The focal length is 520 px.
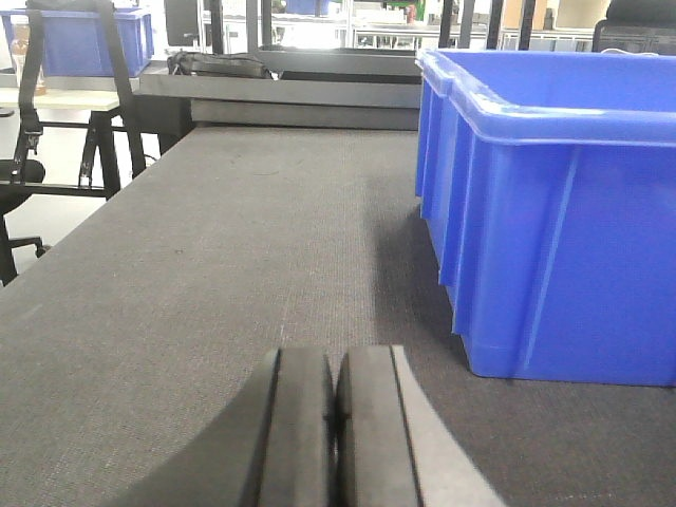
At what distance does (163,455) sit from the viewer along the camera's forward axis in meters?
0.27

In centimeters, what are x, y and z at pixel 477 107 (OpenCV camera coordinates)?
(8.2, -6.7, 28.1)

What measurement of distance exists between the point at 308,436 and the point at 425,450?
0.055 feet

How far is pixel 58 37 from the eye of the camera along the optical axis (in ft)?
4.47

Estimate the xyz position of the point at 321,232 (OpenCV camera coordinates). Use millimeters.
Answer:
(-4, 2, 556)

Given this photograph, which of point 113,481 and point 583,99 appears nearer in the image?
point 113,481

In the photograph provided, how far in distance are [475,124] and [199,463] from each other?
24.7 cm

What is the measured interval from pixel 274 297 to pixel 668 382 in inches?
11.08

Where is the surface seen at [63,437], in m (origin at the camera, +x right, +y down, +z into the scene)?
(-0.145, 0.114, 0.290)

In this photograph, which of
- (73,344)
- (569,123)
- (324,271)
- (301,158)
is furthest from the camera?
(301,158)

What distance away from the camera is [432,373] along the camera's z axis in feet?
1.13

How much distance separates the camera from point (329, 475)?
0.07m

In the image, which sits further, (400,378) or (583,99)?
(583,99)

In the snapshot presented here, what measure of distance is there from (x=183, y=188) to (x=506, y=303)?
48.0 cm

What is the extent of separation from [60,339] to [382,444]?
1.174ft

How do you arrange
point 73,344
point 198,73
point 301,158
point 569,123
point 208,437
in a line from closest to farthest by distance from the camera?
point 208,437 < point 569,123 < point 73,344 < point 301,158 < point 198,73

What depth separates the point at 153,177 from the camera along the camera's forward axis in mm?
716

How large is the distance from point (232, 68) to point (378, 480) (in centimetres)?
104.7

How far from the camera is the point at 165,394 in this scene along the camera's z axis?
0.32 meters

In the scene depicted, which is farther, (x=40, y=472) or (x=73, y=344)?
(x=73, y=344)

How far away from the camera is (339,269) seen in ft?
1.57

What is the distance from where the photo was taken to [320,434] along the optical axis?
7.8 cm

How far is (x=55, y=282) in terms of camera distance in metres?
0.45
